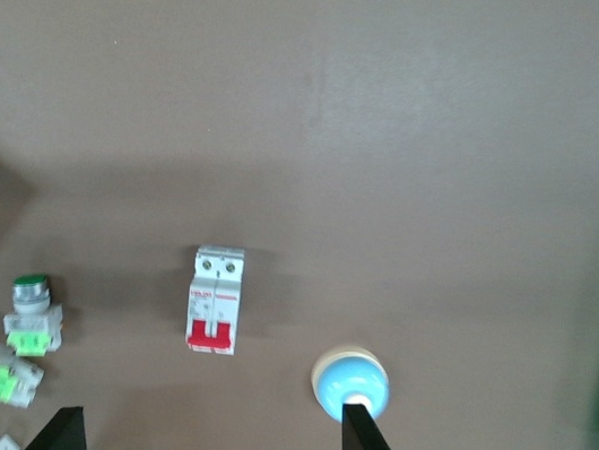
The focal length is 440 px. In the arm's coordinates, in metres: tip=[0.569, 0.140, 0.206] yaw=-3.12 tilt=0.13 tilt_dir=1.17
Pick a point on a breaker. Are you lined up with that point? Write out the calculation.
Breaker: at (216, 300)
Where the gripper would land: (236, 284)
Offset right in the image ~ -0.014 m
Offset up in the image ~ -0.009 m
Image right, in the arm's axes = (cos(yaw), sin(yaw)) = (cos(-3.12), sin(-3.12)) = (-1.000, -0.022)
Image up, in the arm's axes = (-sin(yaw), cos(yaw)) = (0.022, -1.000)
Move = offset right * image right + offset up * image up = -0.014 * (-1.000, -0.022) + (-0.009) * (0.022, -1.000) = (0.014, 0.009) m
Target = tip + move = (0.569, 0.140) + (0.014, 0.009) = (0.583, 0.149) m
Length of the move = sqrt(0.014**2 + 0.009**2) = 0.017 m
Lined up (within 0.02 m)? 0.017 < 0.02, so yes
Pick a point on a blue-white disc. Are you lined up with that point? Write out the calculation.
Blue-white disc: at (350, 386)
Where the gripper would land: (236, 284)
Offset right in the image ~ 0.091 m
Offset up in the image ~ -0.095 m
Image right, in the arm's axes = (cos(yaw), sin(yaw)) = (cos(-3.12), sin(-3.12)) = (-1.000, -0.022)
Image up, in the arm's axes = (-sin(yaw), cos(yaw)) = (0.022, -1.000)
Move = offset right * image right + offset up * image up = 0.091 * (-1.000, -0.022) + (-0.095) * (0.022, -1.000) = (-0.093, 0.093) m
Target = tip + move = (0.569, 0.140) + (-0.093, 0.093) = (0.476, 0.233) m
Length of the move = sqrt((-0.093)**2 + 0.093**2) = 0.132 m
Lined up (within 0.02 m)? 0.132 >= 0.02, so no
